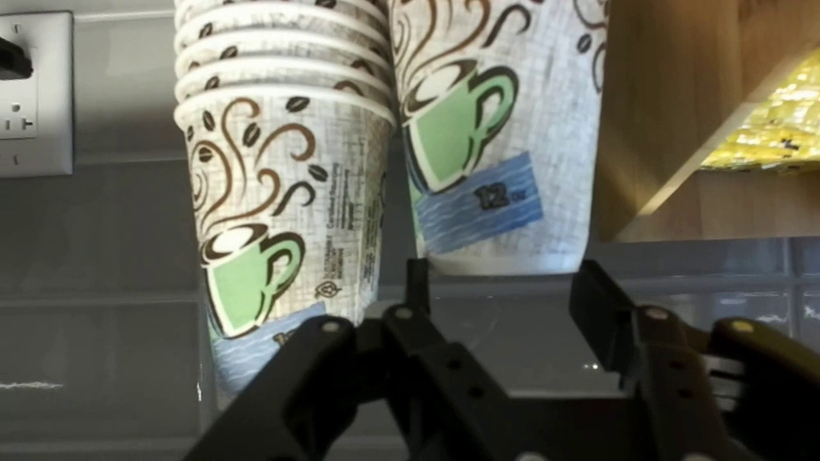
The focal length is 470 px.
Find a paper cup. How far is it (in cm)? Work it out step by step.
Position in the image: (500, 58)
Edges: (403, 137), (596, 137)
Size in pixels = 596 - 403 = 193 px
True size ≈ 5.6 cm
Depth = focal length × true size / size in pixels = 470 × 5.6 / 193 = 13.6 cm
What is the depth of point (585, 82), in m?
0.130
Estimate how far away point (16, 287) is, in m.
0.336
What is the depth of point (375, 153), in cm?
17.6
